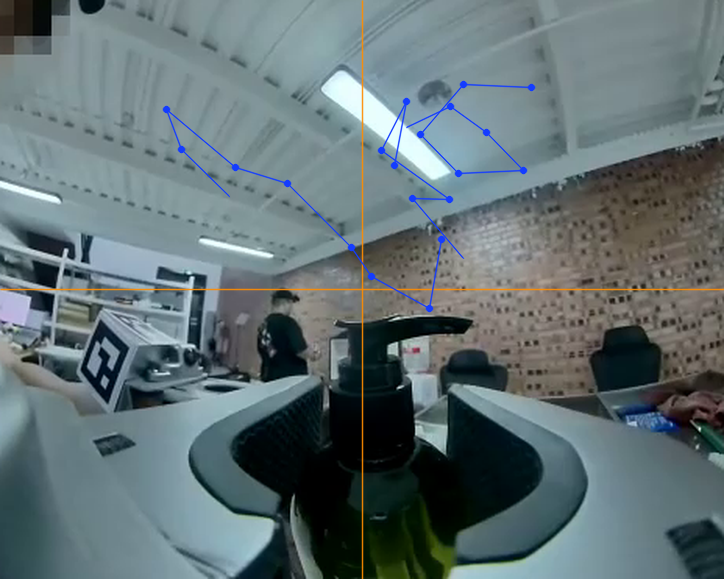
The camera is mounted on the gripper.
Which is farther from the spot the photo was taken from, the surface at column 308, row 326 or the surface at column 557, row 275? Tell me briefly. I'd go with the surface at column 308, row 326.
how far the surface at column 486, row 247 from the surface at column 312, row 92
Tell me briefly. Close to 3.00 m.
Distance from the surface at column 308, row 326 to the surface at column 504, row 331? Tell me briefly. It's about 4.63 m.
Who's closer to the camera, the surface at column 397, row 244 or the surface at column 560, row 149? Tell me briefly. The surface at column 560, row 149, by the look of it.
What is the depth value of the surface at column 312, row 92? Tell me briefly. 2.12 m, roughly.
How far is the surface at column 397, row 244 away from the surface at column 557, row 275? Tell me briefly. Straight line: 2.68 m.
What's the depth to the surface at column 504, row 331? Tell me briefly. That's 2.73 m.
